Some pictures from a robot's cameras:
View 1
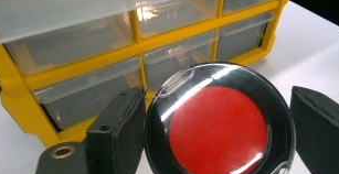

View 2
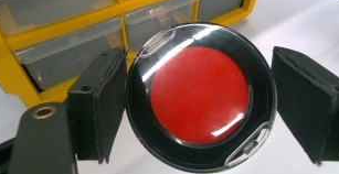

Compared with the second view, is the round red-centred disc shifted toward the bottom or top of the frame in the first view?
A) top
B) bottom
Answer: B
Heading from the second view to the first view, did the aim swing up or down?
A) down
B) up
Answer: B
